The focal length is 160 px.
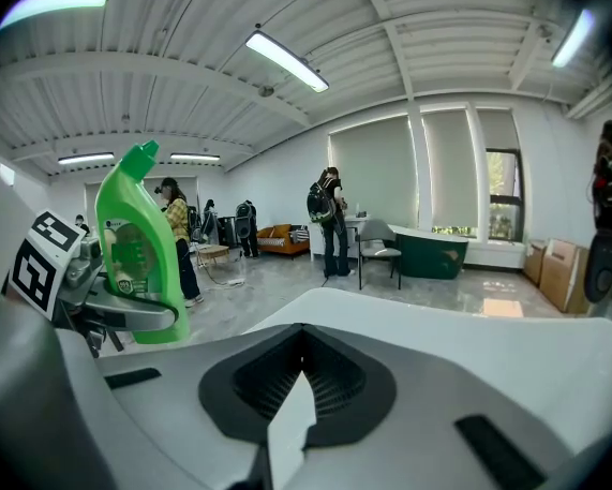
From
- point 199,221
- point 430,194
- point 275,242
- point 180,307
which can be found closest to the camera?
point 180,307

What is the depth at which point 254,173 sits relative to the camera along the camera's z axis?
4.178 m

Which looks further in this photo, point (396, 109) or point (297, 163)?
point (297, 163)

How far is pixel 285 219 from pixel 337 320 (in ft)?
11.305

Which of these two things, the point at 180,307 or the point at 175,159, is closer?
the point at 180,307

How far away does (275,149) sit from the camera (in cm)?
356.8

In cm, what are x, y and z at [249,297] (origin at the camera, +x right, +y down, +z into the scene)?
(-67.2, 62.3, 179.8)

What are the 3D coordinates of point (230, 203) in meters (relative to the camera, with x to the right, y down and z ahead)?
(-2.479, -1.390, 4.965)

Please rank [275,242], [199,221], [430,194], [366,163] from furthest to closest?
1. [275,242]
2. [366,163]
3. [430,194]
4. [199,221]

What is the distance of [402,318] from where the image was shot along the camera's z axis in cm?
47.9

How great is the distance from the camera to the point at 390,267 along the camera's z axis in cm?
230.3

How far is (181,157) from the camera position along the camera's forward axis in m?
2.735

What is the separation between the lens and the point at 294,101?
84.73 inches

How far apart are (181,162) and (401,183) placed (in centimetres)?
538.0

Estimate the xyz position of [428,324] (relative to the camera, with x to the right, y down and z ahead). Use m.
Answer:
(0.408, 0.263, 0.432)

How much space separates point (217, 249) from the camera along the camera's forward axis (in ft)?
8.962

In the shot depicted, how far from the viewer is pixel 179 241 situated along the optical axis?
4.722ft

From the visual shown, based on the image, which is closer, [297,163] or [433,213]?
[433,213]

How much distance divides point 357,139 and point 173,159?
174.66 inches

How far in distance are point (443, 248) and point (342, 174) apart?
2095mm

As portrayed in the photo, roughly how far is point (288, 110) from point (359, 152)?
1.428m

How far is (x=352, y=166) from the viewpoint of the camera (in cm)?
273.0

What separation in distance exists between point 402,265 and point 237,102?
3445 millimetres
